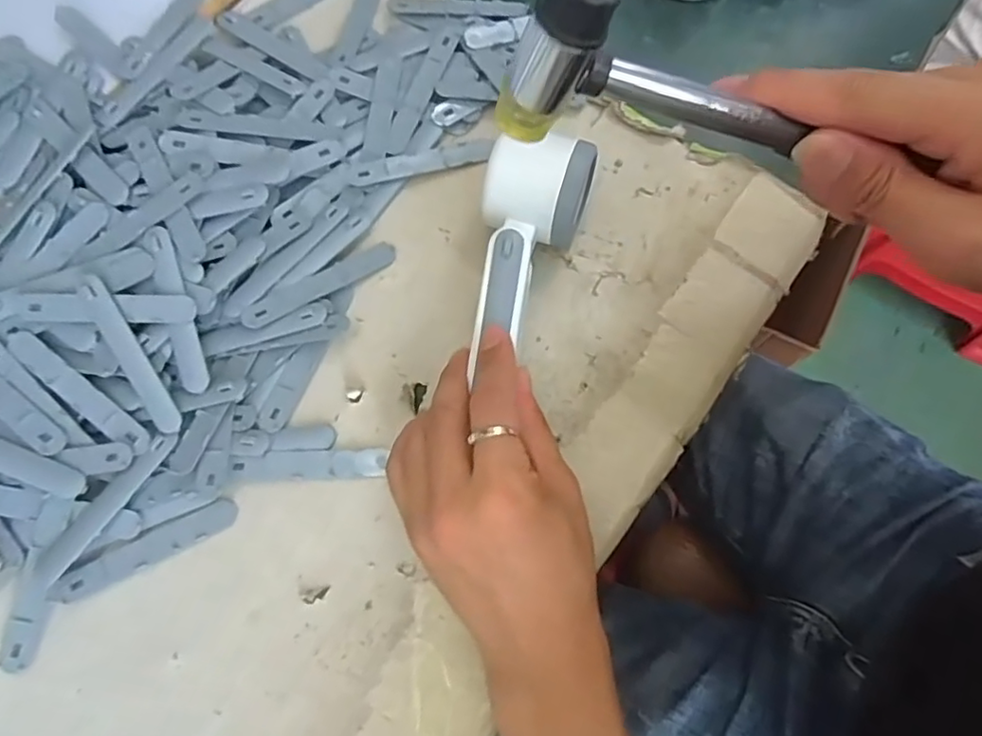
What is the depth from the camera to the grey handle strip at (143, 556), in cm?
31.7
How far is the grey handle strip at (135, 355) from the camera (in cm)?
32.5
